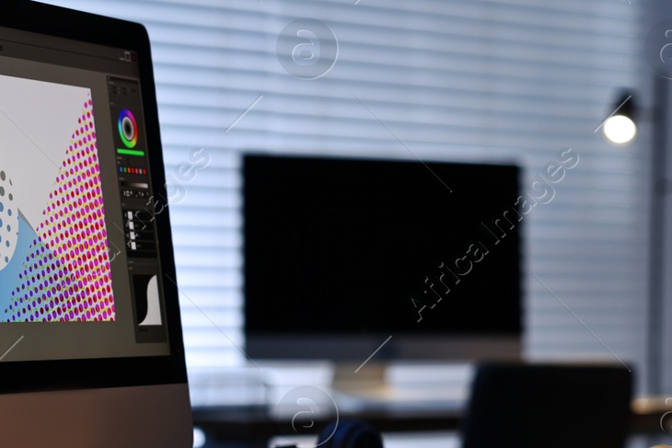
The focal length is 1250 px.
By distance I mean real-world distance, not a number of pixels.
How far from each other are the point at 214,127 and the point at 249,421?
4.29 feet

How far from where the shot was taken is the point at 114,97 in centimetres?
138

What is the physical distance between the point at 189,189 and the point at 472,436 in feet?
4.52

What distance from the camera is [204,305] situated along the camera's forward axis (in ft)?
12.8

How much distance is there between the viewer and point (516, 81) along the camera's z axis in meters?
4.58

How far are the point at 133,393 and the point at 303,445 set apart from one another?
506mm

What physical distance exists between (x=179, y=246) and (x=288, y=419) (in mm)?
974

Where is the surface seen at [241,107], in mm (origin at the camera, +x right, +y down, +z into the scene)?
(-298, -374, 4087)

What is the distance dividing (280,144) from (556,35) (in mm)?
1226

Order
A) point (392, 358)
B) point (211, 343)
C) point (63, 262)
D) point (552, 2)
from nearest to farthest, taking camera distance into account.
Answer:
point (63, 262) → point (392, 358) → point (211, 343) → point (552, 2)

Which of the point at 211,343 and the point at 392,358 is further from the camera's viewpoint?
the point at 211,343

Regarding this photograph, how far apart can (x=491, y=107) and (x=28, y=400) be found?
11.4ft

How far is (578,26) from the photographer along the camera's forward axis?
15.5ft

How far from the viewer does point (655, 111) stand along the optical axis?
15.2 ft

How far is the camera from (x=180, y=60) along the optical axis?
402 centimetres

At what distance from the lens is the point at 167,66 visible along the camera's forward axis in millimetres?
3995

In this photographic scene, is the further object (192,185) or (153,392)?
(192,185)

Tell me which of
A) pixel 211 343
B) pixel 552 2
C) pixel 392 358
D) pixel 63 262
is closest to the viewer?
pixel 63 262

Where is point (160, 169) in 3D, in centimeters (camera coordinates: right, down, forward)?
(-19, -6, 142)

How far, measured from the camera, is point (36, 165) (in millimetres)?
1265

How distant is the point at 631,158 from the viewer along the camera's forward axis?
476 centimetres

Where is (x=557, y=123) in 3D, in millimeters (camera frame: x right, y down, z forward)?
(827, -377, 4639)

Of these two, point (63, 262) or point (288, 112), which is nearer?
point (63, 262)
